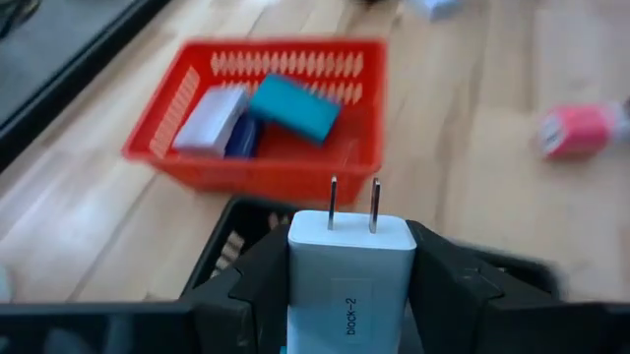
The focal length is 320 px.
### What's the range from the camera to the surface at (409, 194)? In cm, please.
From the lens, the surface at (409, 194) is about 21.6 cm away.

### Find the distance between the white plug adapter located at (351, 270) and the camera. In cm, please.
Seen from the camera, the white plug adapter located at (351, 270) lies at a depth of 8.5 cm.

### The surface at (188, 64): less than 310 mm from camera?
Yes.

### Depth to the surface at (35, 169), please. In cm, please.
Seen from the camera, the surface at (35, 169) lies at a depth of 26.3 cm.

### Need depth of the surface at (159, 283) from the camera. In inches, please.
Looking through the camera, the surface at (159, 283) is about 7.9 in away.

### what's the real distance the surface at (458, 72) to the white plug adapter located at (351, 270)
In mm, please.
The surface at (458, 72) and the white plug adapter located at (351, 270) sit about 248 mm from each other.

